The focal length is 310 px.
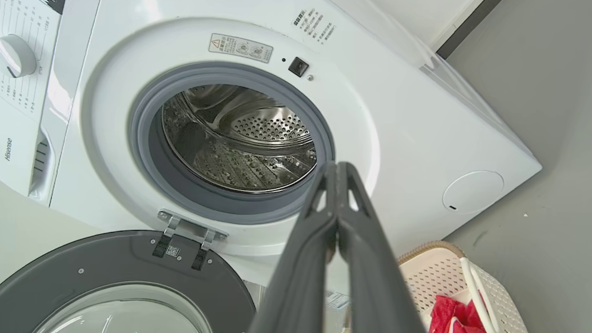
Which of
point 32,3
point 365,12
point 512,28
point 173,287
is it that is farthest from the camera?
point 512,28

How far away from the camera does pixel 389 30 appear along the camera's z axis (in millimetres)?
527

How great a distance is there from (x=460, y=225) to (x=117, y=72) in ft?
2.159

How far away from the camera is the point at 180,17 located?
0.387 meters

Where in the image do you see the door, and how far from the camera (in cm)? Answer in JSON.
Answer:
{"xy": [91, 314], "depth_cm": 53.1}

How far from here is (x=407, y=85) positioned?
41.9cm

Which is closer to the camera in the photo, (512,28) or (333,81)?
(333,81)

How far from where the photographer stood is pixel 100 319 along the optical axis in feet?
1.751

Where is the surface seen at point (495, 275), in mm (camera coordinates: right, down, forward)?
(368, 203, 537)

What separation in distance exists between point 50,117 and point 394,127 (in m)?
0.530

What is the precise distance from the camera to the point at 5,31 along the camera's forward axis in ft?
1.429

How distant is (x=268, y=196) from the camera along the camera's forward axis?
2.263 feet

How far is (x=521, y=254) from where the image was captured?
0.510 meters

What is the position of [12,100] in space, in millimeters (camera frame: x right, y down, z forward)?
(-432, -100, 501)

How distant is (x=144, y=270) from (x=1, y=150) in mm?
317

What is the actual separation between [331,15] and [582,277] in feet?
1.726

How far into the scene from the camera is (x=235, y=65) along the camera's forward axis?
443 mm
